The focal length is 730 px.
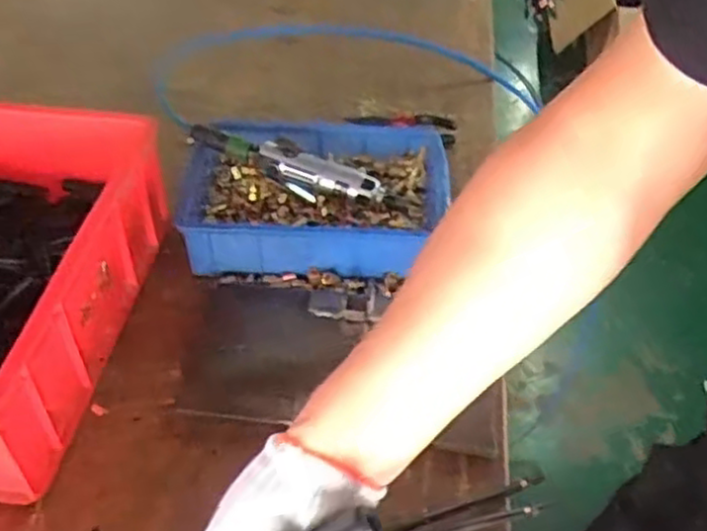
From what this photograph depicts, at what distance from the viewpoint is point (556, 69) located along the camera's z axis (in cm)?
247.4

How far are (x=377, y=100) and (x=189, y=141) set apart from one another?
348mm

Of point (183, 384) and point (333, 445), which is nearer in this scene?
point (333, 445)

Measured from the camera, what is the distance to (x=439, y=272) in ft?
1.383

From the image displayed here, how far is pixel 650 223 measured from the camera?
409 millimetres

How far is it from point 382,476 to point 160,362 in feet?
1.217

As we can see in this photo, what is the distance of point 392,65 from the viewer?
1.267 metres

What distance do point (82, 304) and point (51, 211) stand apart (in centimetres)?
21.6

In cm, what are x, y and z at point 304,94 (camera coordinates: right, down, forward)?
(-8.3, -28.6, 122.6)

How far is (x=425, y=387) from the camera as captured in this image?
41.5cm

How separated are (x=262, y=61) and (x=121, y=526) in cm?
76.0

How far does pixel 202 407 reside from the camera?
0.686m

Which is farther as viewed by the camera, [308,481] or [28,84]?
[28,84]

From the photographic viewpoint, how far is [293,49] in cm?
115.4

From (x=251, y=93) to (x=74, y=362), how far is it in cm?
64.3

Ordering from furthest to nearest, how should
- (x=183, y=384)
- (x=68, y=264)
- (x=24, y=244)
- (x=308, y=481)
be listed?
(x=24, y=244) > (x=183, y=384) > (x=68, y=264) > (x=308, y=481)

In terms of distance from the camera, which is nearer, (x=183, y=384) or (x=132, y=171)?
(x=183, y=384)

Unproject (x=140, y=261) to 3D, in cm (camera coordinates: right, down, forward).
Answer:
(-25.7, -0.5, 87.4)

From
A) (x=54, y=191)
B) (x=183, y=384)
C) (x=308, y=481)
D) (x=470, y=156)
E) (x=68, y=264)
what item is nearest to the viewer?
(x=308, y=481)

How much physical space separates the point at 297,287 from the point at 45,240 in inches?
11.22

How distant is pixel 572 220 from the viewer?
0.389 meters

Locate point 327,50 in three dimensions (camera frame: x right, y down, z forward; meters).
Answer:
(-0.042, -0.344, 1.178)

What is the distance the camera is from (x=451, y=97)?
1101 mm
